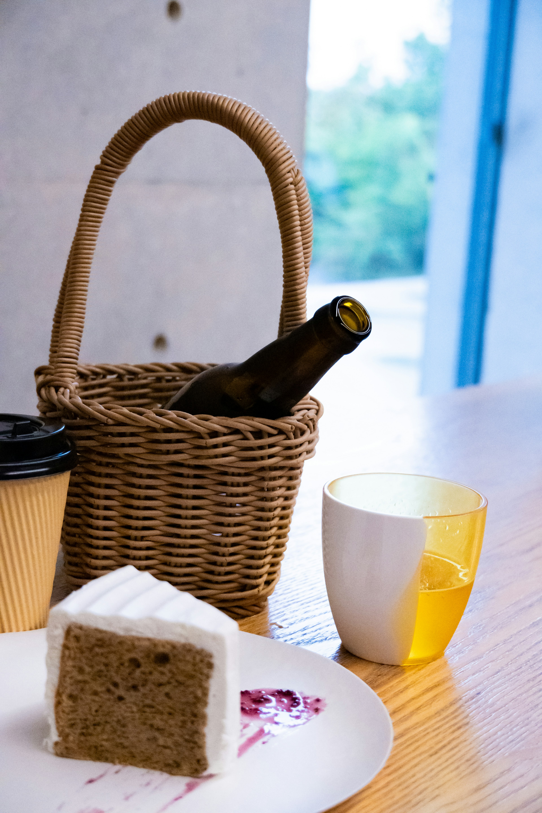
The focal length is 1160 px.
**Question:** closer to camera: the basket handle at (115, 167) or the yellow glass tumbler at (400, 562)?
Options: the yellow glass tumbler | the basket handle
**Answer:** the yellow glass tumbler

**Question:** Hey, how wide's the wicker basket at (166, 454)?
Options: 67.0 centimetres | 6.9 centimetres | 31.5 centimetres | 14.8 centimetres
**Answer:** 14.8 centimetres

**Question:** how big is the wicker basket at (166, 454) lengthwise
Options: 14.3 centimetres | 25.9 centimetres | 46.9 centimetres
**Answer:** 25.9 centimetres

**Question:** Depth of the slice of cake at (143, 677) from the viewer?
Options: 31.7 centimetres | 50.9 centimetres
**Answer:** 50.9 centimetres

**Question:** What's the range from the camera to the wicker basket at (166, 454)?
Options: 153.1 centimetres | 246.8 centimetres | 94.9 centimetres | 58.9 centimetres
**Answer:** 58.9 centimetres

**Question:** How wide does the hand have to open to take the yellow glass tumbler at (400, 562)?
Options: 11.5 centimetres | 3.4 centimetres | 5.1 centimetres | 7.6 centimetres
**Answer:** 7.6 centimetres

